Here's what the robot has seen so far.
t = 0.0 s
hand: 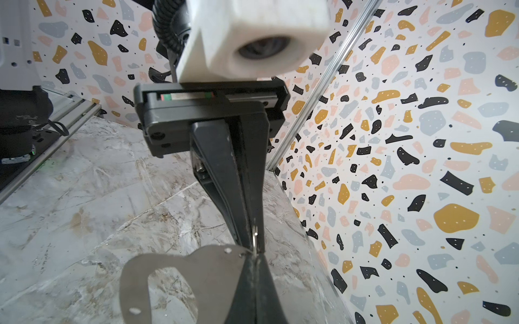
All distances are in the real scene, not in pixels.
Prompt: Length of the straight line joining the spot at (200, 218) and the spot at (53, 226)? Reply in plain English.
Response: Straight-line distance, the spot at (200, 218) to the spot at (53, 226): 0.262 meters.

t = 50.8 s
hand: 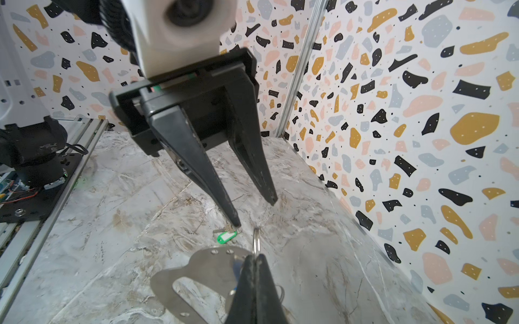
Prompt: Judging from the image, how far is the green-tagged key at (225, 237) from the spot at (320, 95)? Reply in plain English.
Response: From the green-tagged key at (225, 237) to the spot at (320, 95) it is 0.604 meters.

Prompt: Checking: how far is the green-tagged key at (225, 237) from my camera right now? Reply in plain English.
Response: The camera sees the green-tagged key at (225, 237) at a depth of 0.408 meters.

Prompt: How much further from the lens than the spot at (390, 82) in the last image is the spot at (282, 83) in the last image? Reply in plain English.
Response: The additional distance from the camera to the spot at (282, 83) in the last image, beyond the spot at (390, 82) in the last image, is 0.327 meters.

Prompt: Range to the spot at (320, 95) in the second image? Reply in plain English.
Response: Measured from the camera, the spot at (320, 95) in the second image is 0.718 meters away.

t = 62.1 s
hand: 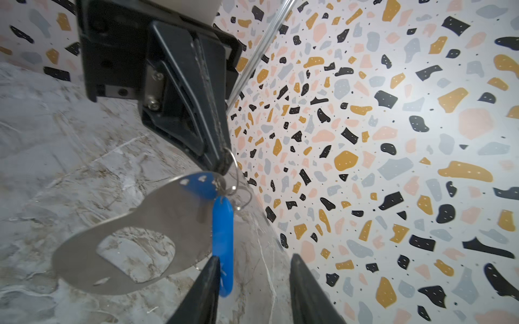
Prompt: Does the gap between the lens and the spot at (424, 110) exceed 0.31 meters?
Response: Yes.

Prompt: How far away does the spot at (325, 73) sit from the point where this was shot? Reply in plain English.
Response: The distance between the camera and the spot at (325, 73) comes out to 0.626 meters.

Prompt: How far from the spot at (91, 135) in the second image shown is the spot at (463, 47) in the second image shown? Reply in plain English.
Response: The real-world distance between the spot at (463, 47) in the second image shown and the spot at (91, 135) in the second image shown is approximately 0.977 meters.

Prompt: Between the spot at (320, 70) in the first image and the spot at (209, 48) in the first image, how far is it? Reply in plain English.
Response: The Euclidean distance from the spot at (209, 48) in the first image to the spot at (320, 70) in the first image measures 0.833 meters.

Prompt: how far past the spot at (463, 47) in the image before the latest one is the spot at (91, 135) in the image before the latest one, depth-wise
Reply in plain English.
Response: With the spot at (463, 47) in the image before the latest one set to zero depth, the spot at (91, 135) in the image before the latest one sits at 0.199 meters.

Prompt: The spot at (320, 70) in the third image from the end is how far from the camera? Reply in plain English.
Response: The spot at (320, 70) in the third image from the end sits 0.766 meters from the camera.

